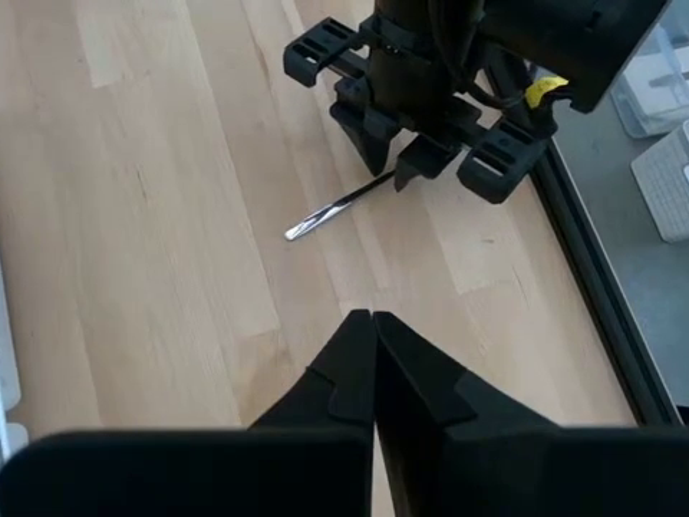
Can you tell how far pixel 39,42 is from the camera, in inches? approx. 15 inches
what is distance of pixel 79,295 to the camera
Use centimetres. approx. 34 centimetres
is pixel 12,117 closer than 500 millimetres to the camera yep
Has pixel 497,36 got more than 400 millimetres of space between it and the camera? nope
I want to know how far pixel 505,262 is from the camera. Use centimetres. approx. 39 centimetres
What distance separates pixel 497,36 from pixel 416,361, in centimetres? approx. 21 centimetres
